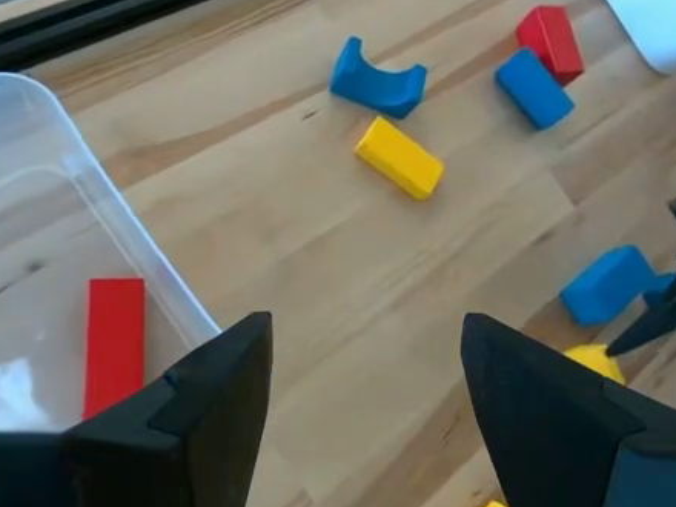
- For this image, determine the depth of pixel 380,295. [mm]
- 340 millimeters
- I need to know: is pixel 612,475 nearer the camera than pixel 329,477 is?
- Yes
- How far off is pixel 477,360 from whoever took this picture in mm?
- 100 millimeters
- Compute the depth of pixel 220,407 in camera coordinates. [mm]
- 68 millimeters
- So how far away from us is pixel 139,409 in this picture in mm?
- 64 millimeters
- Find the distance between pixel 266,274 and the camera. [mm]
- 320 millimeters
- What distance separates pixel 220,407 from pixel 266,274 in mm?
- 254 millimeters
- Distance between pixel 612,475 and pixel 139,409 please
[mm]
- 61 millimeters
